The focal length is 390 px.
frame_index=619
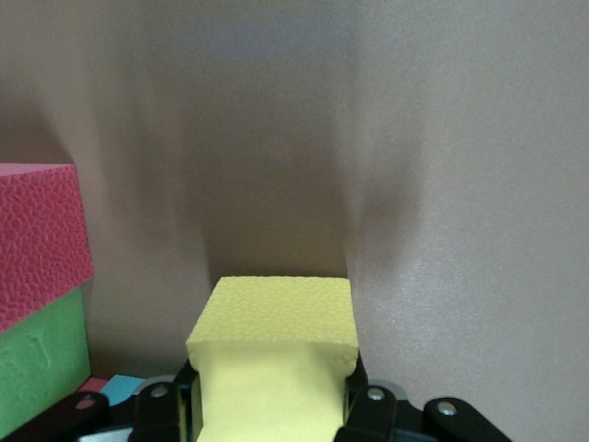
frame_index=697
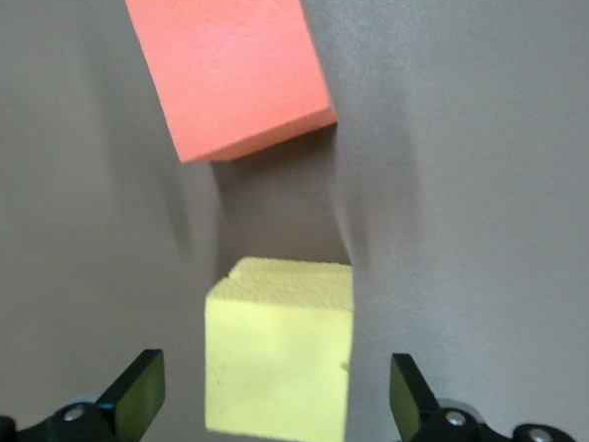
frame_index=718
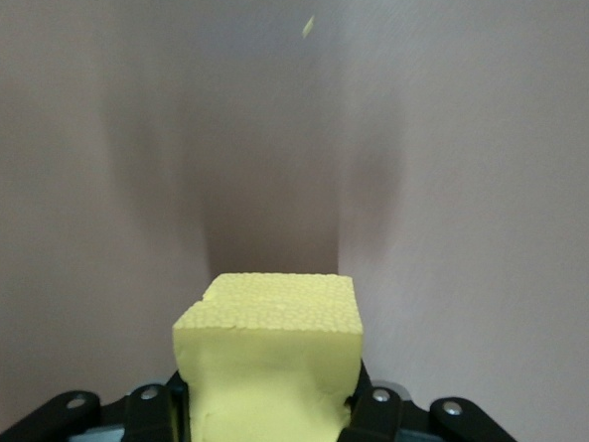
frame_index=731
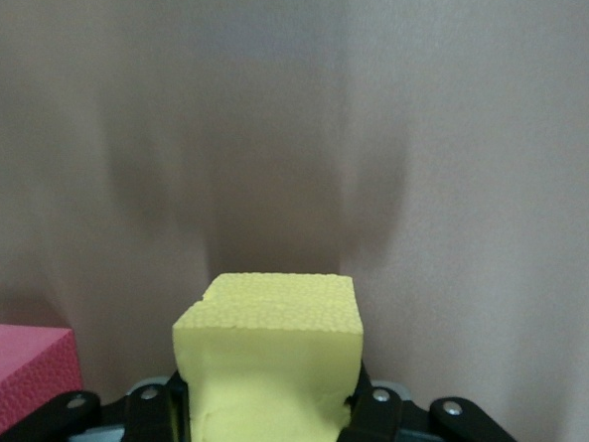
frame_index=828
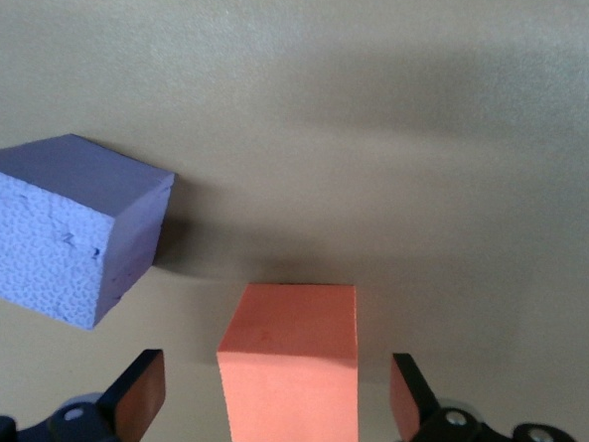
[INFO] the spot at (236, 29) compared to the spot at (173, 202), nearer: spot at (236, 29)
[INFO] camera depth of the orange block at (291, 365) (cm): 17
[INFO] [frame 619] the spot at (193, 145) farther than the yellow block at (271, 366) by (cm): 5
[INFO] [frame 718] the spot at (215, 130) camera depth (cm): 19
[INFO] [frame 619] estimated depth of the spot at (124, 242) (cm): 19
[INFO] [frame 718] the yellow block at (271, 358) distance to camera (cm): 11
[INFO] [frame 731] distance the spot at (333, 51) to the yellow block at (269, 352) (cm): 13
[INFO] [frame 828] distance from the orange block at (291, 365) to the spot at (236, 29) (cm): 15
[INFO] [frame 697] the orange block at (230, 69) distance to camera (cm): 13
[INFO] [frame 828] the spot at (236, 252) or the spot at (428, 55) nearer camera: spot at (428, 55)
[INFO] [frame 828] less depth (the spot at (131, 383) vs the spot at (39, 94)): spot at (131, 383)
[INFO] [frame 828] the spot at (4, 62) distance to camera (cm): 19
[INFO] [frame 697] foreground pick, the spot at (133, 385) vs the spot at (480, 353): spot at (133, 385)
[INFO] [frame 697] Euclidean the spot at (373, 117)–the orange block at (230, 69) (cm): 8
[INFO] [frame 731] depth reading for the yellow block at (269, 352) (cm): 11
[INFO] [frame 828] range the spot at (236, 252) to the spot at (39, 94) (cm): 13
